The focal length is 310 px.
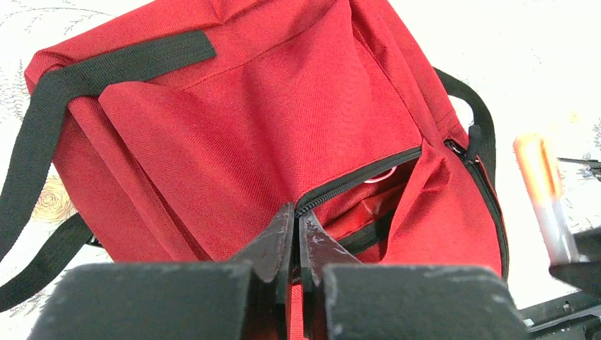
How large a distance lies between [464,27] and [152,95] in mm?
398

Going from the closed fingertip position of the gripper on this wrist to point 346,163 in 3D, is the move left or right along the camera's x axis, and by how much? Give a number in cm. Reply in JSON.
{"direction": "right", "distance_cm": 3.1}

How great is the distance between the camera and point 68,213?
28.1 centimetres

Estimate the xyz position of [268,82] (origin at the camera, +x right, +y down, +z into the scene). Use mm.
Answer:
(-27, -72, 240)

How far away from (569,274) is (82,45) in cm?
37.7

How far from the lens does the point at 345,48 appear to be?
233 mm

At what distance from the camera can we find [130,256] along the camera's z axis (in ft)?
0.810

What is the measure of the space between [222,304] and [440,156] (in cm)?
27.1

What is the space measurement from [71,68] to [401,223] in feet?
0.911

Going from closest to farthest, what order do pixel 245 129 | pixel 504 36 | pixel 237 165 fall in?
pixel 237 165 → pixel 245 129 → pixel 504 36

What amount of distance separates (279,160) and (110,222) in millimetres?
150

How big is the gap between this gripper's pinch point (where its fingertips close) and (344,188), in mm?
44

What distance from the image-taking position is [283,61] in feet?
0.821

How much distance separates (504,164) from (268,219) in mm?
360

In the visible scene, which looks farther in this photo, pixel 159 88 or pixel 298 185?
pixel 159 88

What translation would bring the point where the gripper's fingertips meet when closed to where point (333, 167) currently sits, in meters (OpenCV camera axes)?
(0.022, -0.022, 0.046)

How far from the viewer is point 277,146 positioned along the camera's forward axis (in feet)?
0.686

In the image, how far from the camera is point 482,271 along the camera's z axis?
34 mm

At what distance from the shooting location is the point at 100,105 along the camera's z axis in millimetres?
217

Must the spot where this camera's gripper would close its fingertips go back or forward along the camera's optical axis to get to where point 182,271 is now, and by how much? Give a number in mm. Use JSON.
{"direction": "back", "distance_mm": 116}

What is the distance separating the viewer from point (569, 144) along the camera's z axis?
432mm

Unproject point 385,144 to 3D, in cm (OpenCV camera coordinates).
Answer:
(6.2, -2.2, 22.9)

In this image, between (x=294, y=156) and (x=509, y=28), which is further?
(x=509, y=28)

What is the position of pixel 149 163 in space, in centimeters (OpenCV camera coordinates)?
(-10.4, -0.6, 20.6)

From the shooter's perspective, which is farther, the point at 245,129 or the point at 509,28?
the point at 509,28

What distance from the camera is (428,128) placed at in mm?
279

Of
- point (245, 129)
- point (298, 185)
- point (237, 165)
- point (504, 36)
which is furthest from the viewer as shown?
point (504, 36)
